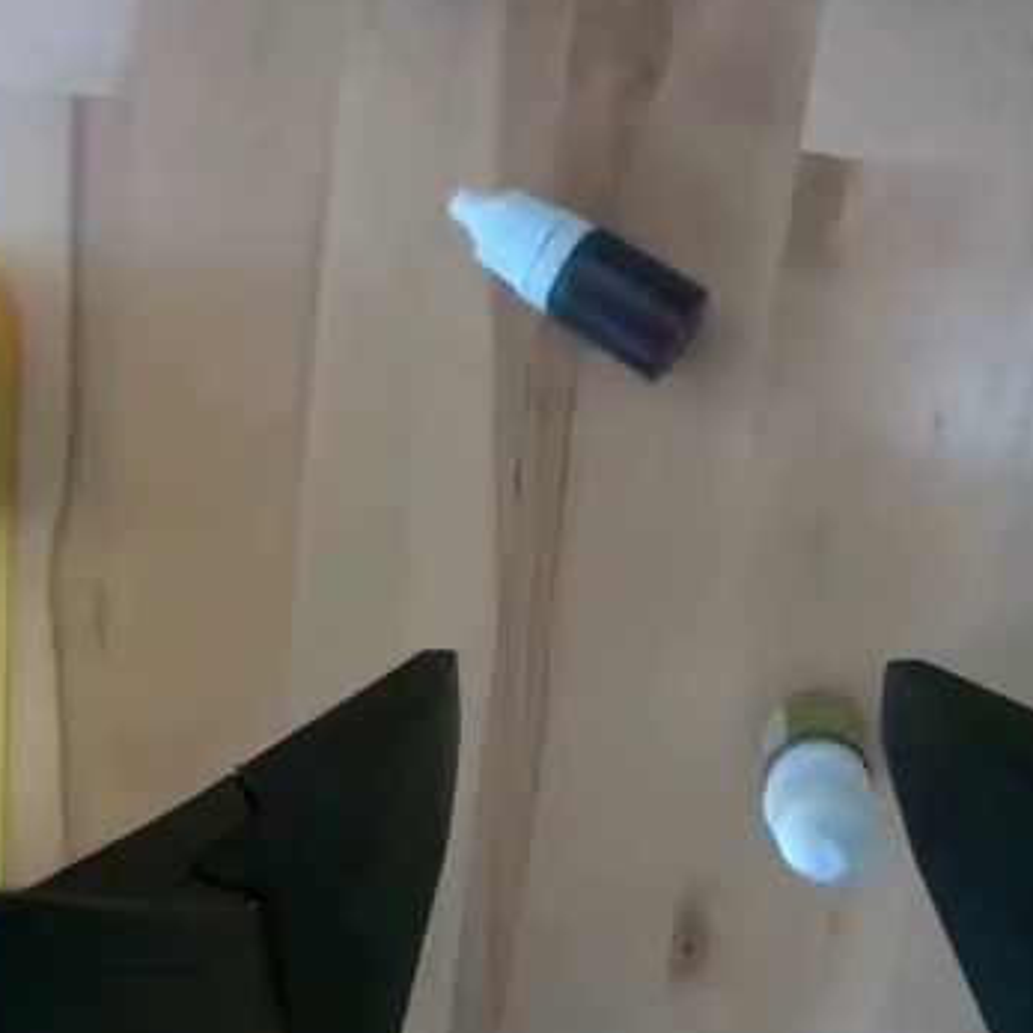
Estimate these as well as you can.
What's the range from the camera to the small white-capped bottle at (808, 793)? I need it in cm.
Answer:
Looks like 15 cm.
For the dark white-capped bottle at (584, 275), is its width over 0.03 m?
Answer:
no
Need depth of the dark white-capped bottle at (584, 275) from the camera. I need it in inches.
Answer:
The camera is 6 in from the dark white-capped bottle at (584, 275).
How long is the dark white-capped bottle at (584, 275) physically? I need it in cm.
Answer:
around 5 cm
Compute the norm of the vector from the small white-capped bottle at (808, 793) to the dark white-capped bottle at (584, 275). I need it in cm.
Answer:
Around 9 cm.
